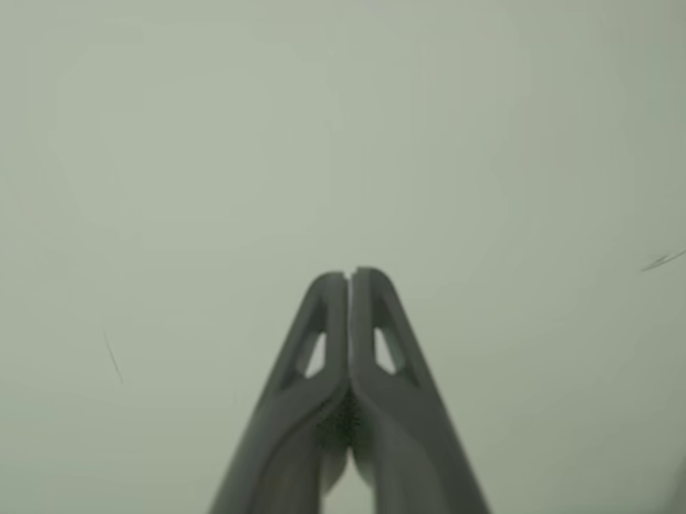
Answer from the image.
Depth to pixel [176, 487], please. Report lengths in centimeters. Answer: 102 centimeters
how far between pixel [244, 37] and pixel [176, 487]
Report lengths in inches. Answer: 27 inches
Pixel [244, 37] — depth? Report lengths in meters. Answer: 0.70 meters
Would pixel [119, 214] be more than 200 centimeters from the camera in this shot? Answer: no
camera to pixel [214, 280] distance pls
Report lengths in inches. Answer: 33 inches
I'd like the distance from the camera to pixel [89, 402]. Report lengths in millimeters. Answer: 931 millimeters
